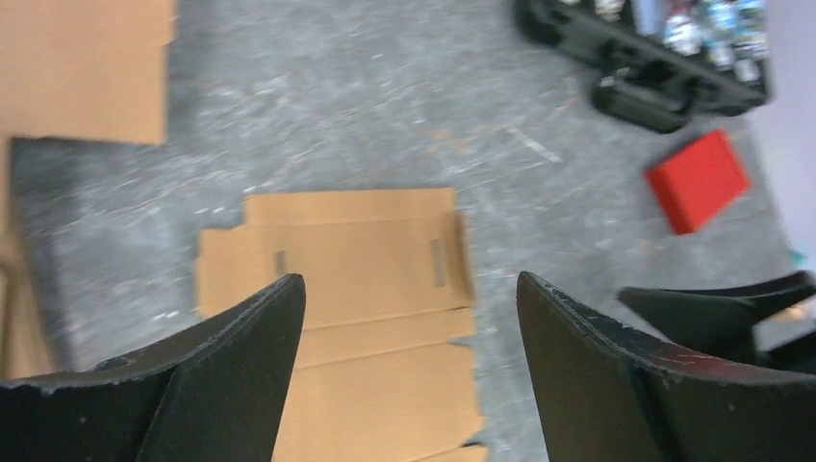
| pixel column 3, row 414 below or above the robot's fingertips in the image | below |
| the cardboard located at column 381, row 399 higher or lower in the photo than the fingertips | lower |
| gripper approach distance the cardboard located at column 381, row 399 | 0.8 in |
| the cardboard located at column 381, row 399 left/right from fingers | 0.9 in to the left |
